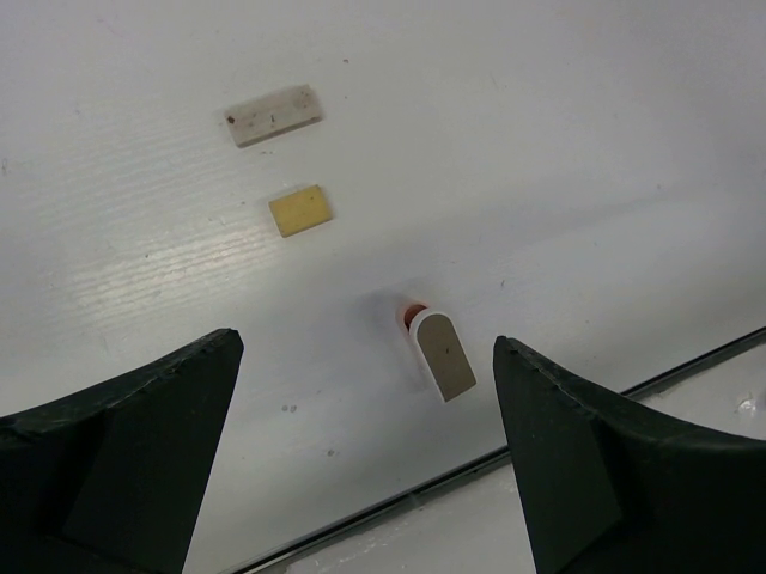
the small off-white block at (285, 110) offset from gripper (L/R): left: 5 cm
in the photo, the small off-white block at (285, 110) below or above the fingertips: above
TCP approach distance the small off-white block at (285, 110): 18 cm
